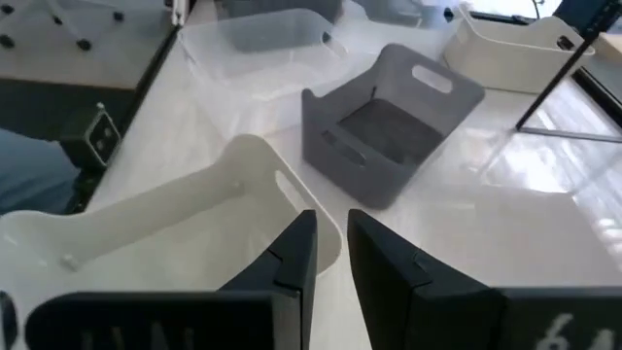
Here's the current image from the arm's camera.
Input: Point (x=47, y=257) vs point (x=242, y=128), which is nearer the lens?
A: point (x=242, y=128) B: point (x=47, y=257)
Output: B
Input: Distance of point (x=47, y=257) relative to point (x=242, y=128)?
A: 15cm B: 22cm
Output: B
Input: I want to know how far point (x=389, y=106) is from point (x=194, y=284).
A: 21cm B: 34cm
Output: B
Input: Give me the range from the camera to point (x=194, y=284).
A: 26cm B: 37cm
Output: A
Input: Can you tell how far point (x=342, y=304) is from the camera?
A: 42cm B: 27cm C: 17cm D: 11cm
Output: B
Input: Give me the depth of point (x=206, y=184).
A: 28cm B: 91cm C: 51cm D: 16cm
Output: A
Input: Which lies at a shorter distance from the camera: point (x=82, y=158) or point (x=389, y=106)?
A: point (x=389, y=106) B: point (x=82, y=158)
Output: B
